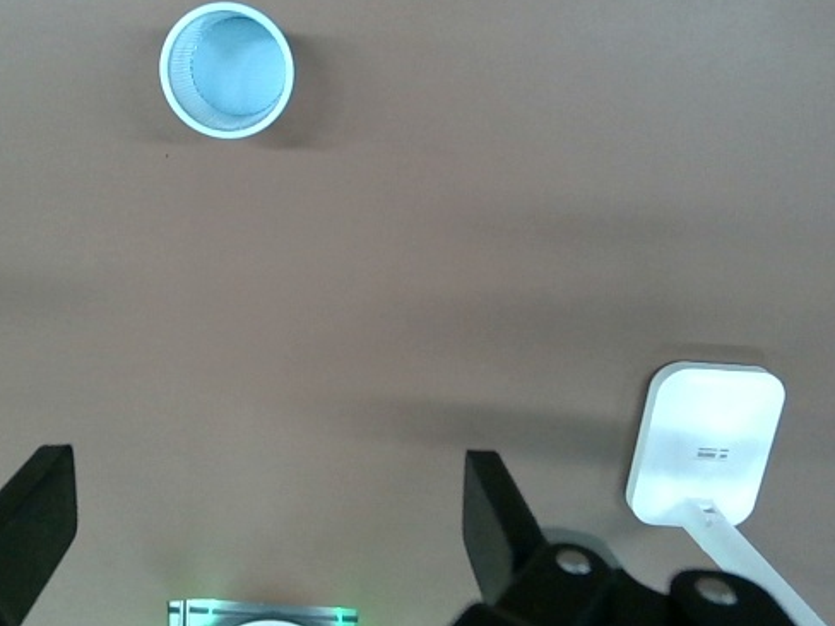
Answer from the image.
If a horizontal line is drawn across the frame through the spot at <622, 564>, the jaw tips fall above it.
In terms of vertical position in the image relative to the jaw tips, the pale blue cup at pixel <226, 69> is further up.
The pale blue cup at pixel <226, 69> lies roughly 41.8 cm from the fingertips.
